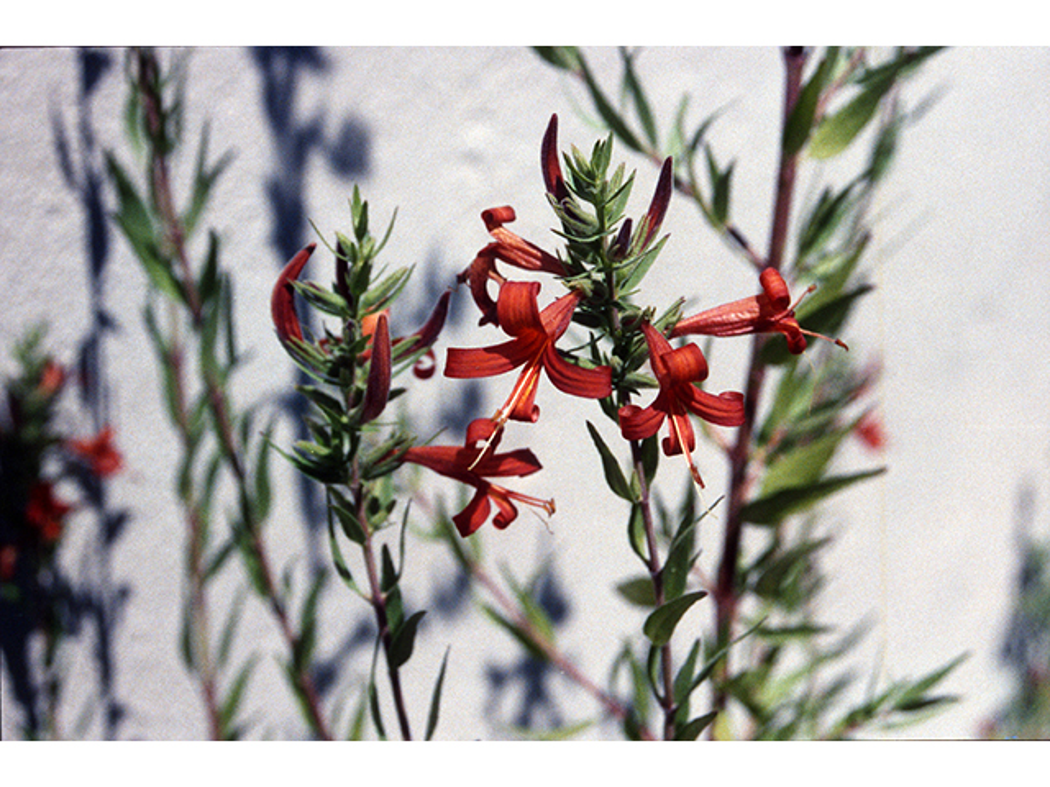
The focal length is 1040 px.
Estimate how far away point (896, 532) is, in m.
0.44
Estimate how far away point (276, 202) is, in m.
0.35
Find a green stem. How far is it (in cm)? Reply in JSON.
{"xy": [215, 384], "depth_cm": 32.3}
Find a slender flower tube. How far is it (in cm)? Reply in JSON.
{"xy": [755, 315], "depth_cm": 22.1}
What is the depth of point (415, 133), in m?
0.35
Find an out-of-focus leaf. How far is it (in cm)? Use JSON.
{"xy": [799, 497], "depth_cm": 29.8}
